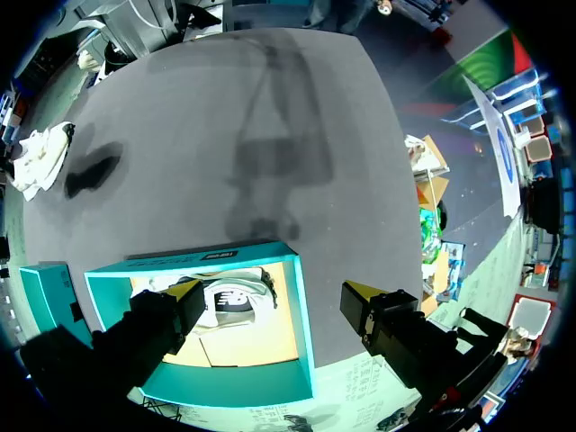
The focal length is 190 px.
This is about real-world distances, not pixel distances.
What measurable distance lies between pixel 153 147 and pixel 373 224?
0.521m

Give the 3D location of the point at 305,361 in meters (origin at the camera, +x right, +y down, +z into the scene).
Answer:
(0.042, 0.255, 0.260)

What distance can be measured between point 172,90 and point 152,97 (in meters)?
0.059

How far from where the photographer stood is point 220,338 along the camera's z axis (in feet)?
1.101

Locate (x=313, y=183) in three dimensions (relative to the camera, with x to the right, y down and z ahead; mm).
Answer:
(64, -65, 375)

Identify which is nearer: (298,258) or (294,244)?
(298,258)

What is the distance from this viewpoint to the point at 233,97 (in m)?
0.358

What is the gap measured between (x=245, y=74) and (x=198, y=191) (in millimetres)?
303

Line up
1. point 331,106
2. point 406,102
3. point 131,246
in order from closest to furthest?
point 131,246 < point 331,106 < point 406,102

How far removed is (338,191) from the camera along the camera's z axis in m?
0.381

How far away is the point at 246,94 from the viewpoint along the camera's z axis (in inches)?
14.25

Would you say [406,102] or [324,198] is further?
[406,102]

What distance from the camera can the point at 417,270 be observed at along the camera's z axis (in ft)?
1.337

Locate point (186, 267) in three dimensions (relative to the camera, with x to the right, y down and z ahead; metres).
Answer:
(-0.121, 0.067, 0.216)

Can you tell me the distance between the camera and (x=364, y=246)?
38.6cm

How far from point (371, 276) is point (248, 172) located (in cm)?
35.1

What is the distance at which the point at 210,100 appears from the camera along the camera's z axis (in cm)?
35.2

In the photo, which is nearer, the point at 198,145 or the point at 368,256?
the point at 198,145

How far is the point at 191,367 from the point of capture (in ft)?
1.041

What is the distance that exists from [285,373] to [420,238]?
470 mm

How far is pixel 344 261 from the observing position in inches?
14.94

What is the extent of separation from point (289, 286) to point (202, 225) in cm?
19.9

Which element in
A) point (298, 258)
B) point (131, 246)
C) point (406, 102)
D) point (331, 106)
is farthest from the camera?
point (406, 102)
